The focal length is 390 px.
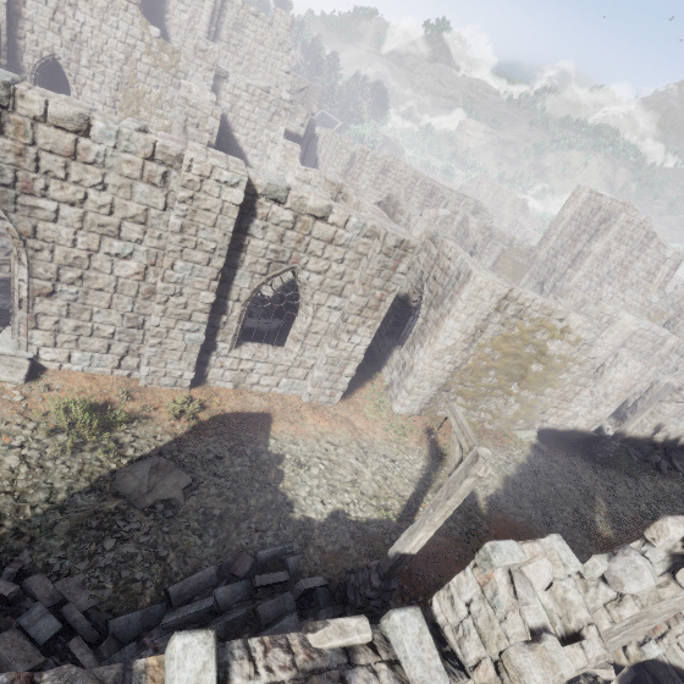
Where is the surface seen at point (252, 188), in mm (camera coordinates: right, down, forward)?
(-2077, -3566, 9391)

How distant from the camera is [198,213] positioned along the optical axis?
905 centimetres

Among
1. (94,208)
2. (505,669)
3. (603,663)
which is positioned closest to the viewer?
(505,669)

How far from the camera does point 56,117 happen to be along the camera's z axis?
25.4ft

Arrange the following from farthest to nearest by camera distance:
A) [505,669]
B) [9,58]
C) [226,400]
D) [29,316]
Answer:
1. [9,58]
2. [226,400]
3. [29,316]
4. [505,669]

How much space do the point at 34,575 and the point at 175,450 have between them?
3659mm

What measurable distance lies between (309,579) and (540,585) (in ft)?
15.5

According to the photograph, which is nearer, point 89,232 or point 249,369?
point 89,232

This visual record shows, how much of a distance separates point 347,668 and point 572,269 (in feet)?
117

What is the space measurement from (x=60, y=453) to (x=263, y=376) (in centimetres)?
561

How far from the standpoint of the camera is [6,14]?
2050 cm

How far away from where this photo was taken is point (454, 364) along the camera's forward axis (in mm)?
14193

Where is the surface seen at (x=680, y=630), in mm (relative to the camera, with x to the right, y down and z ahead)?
(5781, 4927, 6220)

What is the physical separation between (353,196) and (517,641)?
1259 cm

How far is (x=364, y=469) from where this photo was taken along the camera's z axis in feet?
38.6

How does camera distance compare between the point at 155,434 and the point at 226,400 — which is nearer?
the point at 155,434

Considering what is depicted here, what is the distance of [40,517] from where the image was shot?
7445 mm

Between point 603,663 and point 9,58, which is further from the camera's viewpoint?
point 9,58

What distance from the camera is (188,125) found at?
16.6m

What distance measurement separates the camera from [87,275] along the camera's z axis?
952 cm

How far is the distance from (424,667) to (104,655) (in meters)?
4.92

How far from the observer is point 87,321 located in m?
10.2

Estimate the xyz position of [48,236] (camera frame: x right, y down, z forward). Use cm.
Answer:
(-632, -226, 884)
